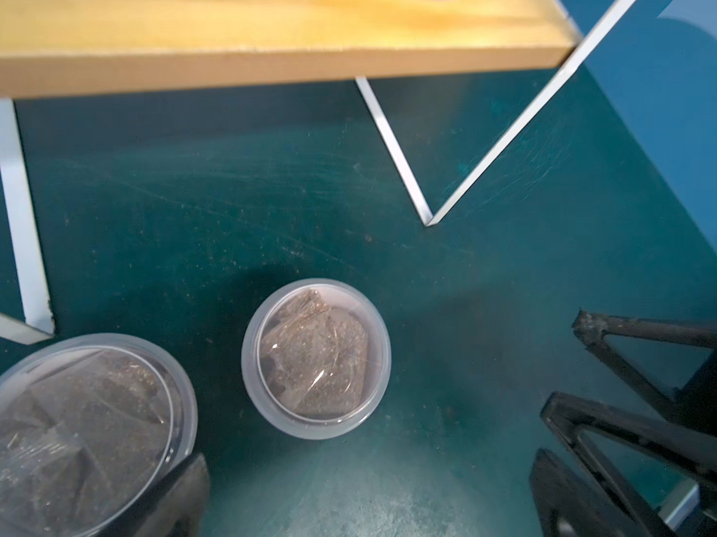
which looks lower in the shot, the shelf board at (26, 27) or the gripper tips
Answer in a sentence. The gripper tips are lower in the shot.
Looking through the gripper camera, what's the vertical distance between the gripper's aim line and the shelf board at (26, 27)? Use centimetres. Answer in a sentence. Move 10.2 centimeters up.
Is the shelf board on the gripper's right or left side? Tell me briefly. Left, no doubt.
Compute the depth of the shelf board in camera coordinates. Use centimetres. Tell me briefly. Depth: 7.7 centimeters.
